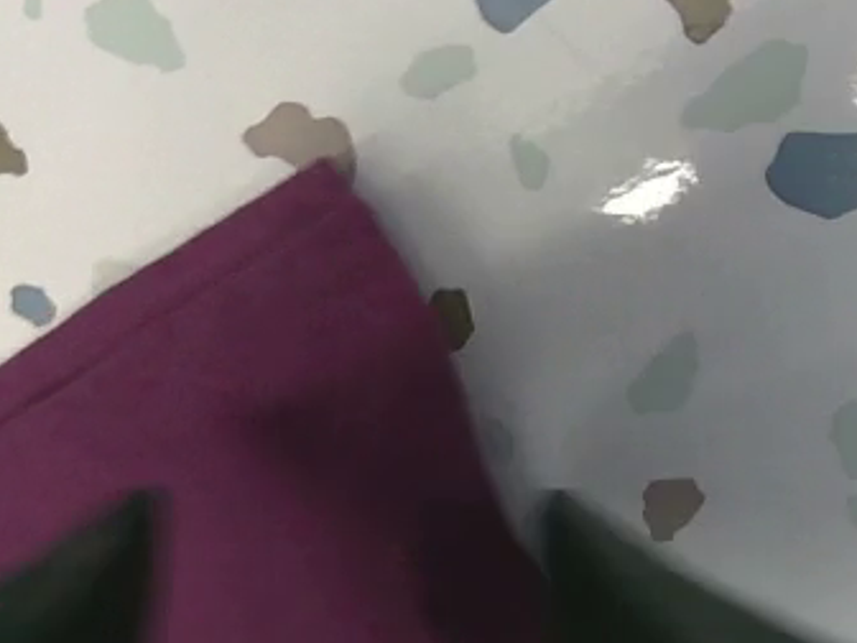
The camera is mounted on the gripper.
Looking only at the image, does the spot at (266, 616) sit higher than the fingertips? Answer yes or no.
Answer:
No.
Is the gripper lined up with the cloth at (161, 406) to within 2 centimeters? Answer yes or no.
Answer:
No.
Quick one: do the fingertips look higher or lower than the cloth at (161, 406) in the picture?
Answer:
Lower.
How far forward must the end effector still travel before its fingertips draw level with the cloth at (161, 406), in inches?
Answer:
1.3
